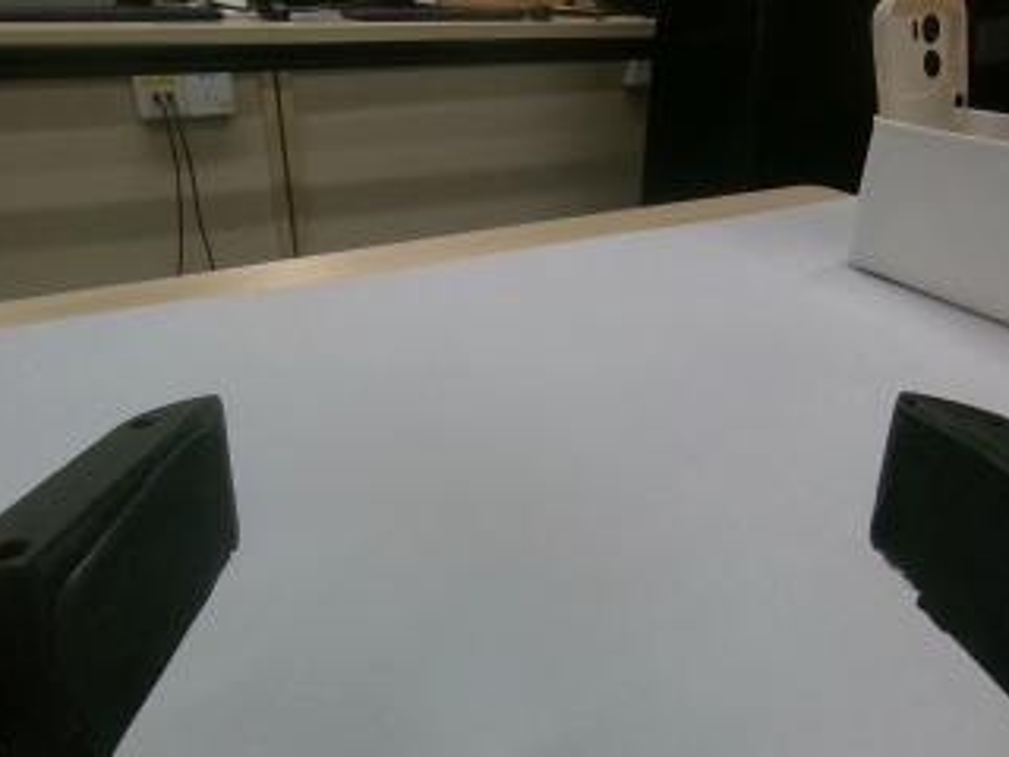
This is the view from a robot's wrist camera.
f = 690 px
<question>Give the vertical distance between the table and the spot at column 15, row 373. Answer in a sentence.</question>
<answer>Measured up from the table, the spot at column 15, row 373 is at 0.0 inches.</answer>
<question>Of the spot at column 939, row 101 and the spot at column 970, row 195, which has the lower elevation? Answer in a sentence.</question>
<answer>Of the spot at column 939, row 101 and the spot at column 970, row 195, the spot at column 970, row 195 is lower.</answer>
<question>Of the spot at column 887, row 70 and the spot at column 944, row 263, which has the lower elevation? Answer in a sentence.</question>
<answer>The one that's lower is the spot at column 944, row 263.</answer>
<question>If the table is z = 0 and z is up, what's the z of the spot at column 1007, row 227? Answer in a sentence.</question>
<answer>Measured up from the table, the spot at column 1007, row 227 is at 2.2 inches.</answer>
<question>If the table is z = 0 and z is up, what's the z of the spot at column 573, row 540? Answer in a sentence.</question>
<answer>Relative to the table, the height of the spot at column 573, row 540 is 0.0 inches.</answer>
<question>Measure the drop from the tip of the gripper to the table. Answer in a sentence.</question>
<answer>The tool tip's height over the table is 3.9 inches.</answer>
